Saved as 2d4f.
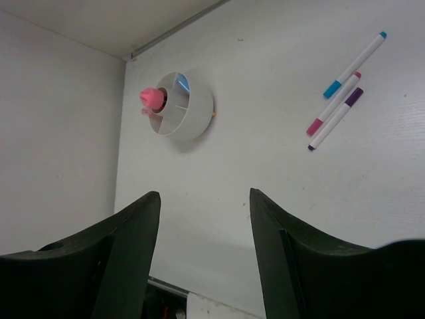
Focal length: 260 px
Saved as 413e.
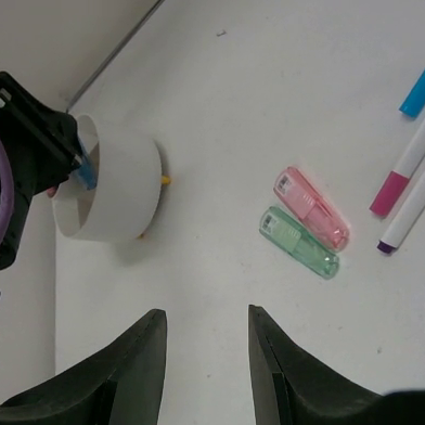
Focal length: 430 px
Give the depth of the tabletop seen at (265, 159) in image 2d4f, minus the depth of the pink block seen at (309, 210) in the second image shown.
179 millimetres
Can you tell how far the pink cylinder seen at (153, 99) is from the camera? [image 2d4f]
547 millimetres
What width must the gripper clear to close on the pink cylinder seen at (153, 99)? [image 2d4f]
50 millimetres
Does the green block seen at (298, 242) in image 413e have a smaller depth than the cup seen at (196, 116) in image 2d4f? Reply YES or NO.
YES
